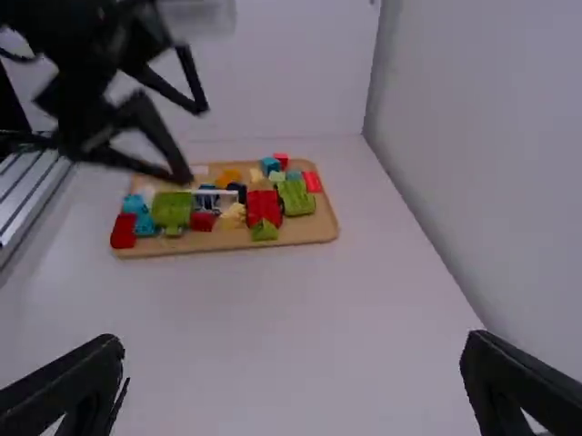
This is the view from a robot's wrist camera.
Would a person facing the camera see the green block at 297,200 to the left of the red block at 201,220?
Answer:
Yes.
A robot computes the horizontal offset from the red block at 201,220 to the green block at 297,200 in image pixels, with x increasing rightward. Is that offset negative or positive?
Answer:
Positive.
